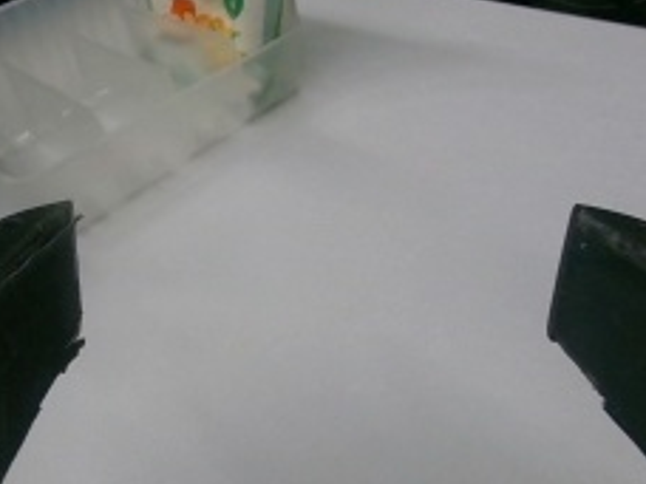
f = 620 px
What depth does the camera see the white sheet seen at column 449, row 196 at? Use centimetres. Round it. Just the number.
34
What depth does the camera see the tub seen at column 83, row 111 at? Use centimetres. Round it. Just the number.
33
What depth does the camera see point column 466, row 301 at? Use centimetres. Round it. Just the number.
29
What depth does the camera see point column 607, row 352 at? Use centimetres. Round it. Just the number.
9
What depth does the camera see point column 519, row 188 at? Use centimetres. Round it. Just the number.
34
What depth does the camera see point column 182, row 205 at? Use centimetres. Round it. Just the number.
35
